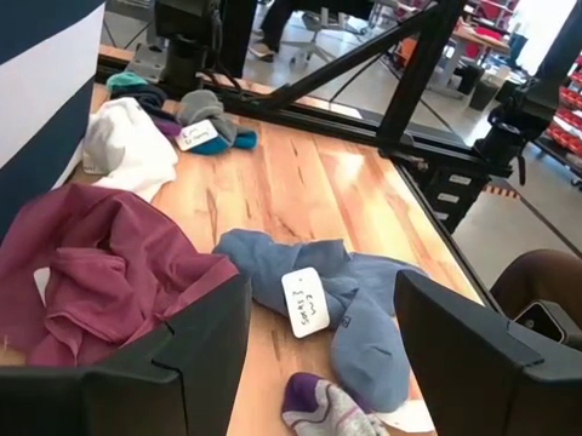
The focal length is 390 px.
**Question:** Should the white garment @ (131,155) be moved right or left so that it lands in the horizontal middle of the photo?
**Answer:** right

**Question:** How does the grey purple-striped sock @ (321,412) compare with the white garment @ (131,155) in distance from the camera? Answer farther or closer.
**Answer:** closer

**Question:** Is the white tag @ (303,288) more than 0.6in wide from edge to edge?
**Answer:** yes

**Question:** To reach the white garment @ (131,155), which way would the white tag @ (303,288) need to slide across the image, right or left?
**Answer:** left

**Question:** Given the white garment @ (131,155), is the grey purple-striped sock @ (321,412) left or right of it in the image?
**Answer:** right

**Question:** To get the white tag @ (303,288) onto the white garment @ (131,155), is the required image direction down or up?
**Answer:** up

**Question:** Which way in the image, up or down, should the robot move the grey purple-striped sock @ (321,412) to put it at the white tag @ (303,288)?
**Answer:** up

